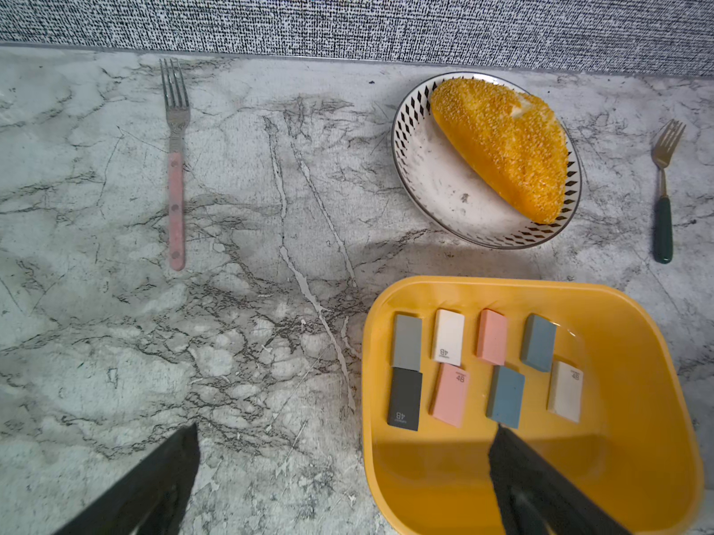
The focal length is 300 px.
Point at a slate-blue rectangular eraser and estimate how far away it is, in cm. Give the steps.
Pixel: (540, 331)
Opposite edges: (534, 368), (542, 317)
Size in the image = sqrt((542 - 534)**2 + (368 - 317)**2) = 52 px
Actual size ~ 4.5 cm
Depth = focal length * actual size / size in the image = 300 * 4.5 / 52 = 26.0 cm
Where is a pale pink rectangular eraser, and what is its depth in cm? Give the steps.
Pixel: (493, 322)
Opposite edges: (490, 363), (494, 312)
Size in the image = sqrt((494 - 490)**2 + (363 - 312)**2) = 51 px
Actual size ~ 4.4 cm
Depth = focal length * actual size / size in the image = 300 * 4.4 / 51 = 25.9 cm
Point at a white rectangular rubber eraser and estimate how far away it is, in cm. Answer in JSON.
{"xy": [448, 320], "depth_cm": 27.2}
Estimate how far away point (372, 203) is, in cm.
31.7
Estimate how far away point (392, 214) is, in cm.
31.6
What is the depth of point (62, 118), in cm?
30.9
